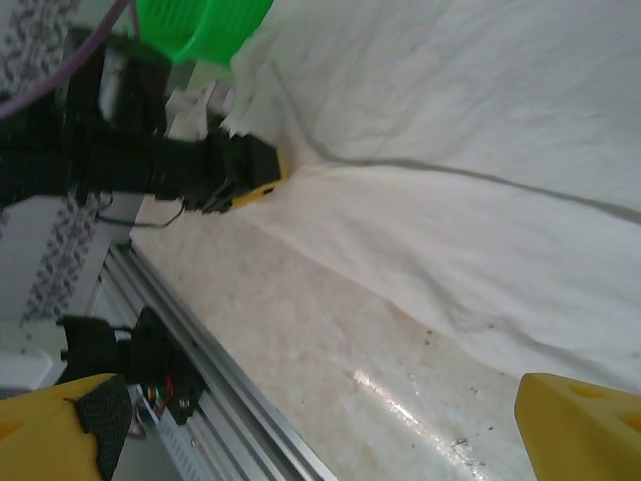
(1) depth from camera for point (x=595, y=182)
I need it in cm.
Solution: About 26.6 centimeters
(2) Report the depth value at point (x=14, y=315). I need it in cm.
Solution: About 70.1 centimeters
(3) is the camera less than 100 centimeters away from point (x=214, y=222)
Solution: Yep
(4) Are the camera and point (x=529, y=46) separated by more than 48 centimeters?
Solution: Nope
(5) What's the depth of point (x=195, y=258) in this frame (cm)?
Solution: About 56.4 centimeters
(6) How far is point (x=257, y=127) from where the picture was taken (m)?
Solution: About 0.523 meters
